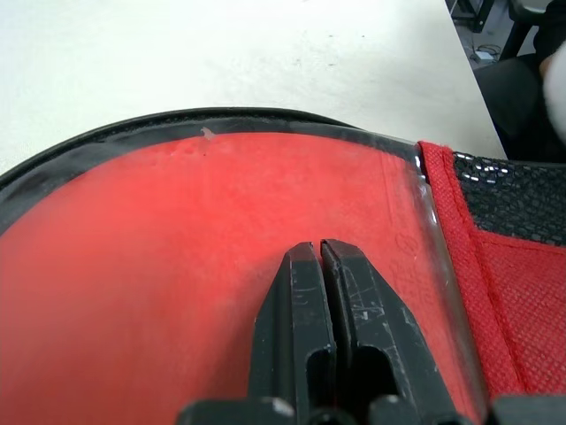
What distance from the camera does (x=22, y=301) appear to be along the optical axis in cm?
10.0

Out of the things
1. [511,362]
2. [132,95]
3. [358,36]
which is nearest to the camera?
[511,362]

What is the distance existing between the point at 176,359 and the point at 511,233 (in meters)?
0.11

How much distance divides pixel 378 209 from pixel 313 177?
0.03 m

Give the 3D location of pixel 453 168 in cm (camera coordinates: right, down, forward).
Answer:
(6.6, -1.8, 13.3)

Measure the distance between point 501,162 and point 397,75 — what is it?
10.5cm

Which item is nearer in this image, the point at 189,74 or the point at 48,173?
the point at 48,173

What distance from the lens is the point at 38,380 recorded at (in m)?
0.09

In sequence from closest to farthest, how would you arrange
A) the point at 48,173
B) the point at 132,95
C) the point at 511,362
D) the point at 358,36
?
the point at 511,362, the point at 48,173, the point at 132,95, the point at 358,36

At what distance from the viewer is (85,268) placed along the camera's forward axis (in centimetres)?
10.5

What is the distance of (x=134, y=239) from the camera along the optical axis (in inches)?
4.36

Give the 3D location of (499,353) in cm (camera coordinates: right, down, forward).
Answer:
(5.7, 3.7, 9.0)

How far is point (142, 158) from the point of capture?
0.430 ft

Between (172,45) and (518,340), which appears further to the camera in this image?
(172,45)

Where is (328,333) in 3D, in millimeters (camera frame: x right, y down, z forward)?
(8, 21, 62)

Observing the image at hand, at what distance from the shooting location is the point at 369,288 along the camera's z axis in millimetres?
71

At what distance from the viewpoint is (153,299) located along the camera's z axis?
98 mm

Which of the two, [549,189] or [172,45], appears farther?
[172,45]

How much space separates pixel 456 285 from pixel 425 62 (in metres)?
0.18

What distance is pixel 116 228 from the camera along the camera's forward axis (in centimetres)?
11.3

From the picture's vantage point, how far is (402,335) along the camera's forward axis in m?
0.06

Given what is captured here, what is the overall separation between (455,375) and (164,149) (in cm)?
12.2

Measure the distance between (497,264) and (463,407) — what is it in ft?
0.15
